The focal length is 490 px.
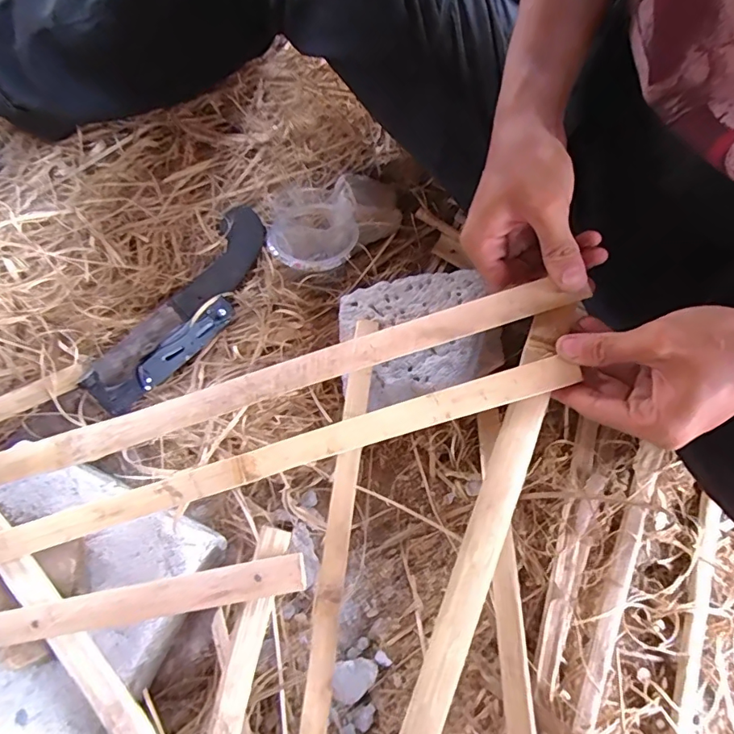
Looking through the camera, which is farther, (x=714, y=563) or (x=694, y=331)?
(x=714, y=563)

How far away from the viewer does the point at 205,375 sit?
1.688 feet

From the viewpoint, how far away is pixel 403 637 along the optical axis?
1.434 ft

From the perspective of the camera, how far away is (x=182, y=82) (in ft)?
1.94

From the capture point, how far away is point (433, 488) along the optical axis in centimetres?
49.2

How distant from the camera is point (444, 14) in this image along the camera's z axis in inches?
16.60

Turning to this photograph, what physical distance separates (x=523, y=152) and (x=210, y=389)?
0.894ft

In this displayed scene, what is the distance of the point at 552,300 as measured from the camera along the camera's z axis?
0.34 meters

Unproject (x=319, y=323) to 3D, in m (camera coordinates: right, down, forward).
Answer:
(-0.053, -0.048, 0.543)

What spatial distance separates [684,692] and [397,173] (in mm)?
586

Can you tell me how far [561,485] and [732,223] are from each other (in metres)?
0.26

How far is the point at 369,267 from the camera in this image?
1.818 ft

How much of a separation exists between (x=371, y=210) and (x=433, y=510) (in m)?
0.33

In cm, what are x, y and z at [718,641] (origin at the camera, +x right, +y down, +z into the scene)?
(30.3, 23.7, 41.8)

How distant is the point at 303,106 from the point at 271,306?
24.4cm

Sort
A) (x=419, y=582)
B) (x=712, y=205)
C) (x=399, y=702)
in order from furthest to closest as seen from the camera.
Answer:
(x=419, y=582) → (x=399, y=702) → (x=712, y=205)

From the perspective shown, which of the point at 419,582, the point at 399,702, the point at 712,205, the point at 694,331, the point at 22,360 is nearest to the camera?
the point at 694,331

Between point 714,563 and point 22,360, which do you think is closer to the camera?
point 714,563

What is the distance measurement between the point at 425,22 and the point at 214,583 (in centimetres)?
48.1

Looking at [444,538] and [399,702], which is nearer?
[399,702]

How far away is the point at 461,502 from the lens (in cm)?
47.9

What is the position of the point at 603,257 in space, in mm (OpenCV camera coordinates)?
(167, -77, 343)

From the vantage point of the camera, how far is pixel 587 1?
1.115 feet
